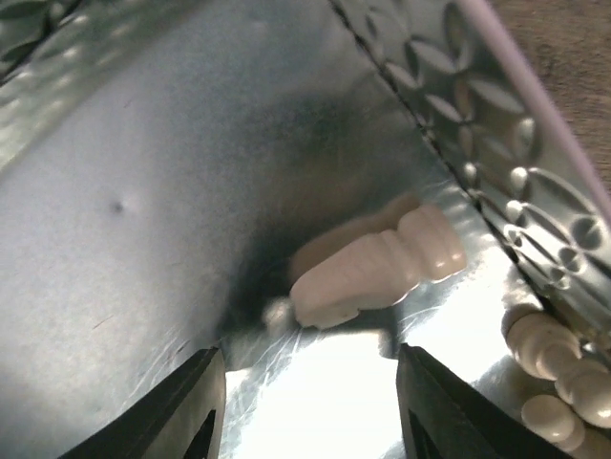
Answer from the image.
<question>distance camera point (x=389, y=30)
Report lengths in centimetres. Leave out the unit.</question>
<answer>6.6</answer>
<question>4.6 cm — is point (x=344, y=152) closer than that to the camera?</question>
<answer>No</answer>
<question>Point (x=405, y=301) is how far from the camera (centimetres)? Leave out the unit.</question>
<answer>10.0</answer>
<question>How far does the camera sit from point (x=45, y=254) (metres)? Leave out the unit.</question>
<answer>0.095</answer>
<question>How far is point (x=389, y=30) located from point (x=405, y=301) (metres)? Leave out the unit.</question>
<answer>0.065</answer>
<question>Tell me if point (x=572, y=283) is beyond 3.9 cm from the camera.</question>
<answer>Yes</answer>
